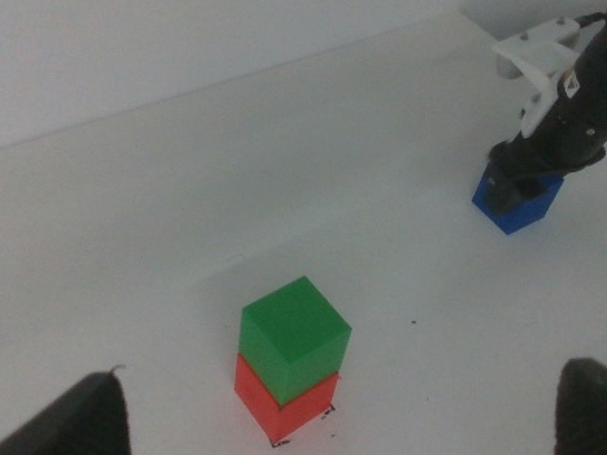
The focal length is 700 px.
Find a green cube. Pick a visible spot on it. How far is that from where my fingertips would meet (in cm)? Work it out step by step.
Where the fingertips would meet: pixel (341, 421), depth ≈ 11.9 cm
Green cube: pixel (295, 329), depth ≈ 43.1 cm
Forward = object depth - fingertip depth = 43.1 - 11.9 = 31.2 cm
Right of the fingertips ≈ -1.7 cm
Down from the fingertips ≈ 2.5 cm
Distance = √(forward² + right² + down²) = √(31.2² + (-1.7)² + 2.5²) = 31.3 cm
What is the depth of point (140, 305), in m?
0.564
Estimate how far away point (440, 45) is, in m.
0.866
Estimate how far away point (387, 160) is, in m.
0.715
